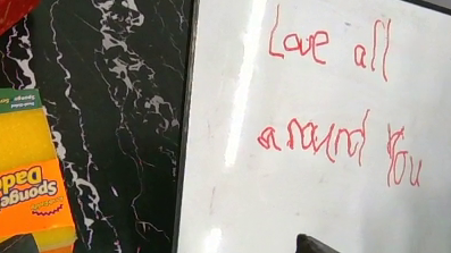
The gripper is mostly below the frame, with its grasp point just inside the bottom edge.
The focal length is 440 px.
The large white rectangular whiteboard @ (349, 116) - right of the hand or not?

Yes

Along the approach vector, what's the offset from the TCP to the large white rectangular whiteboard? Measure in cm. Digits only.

23.1

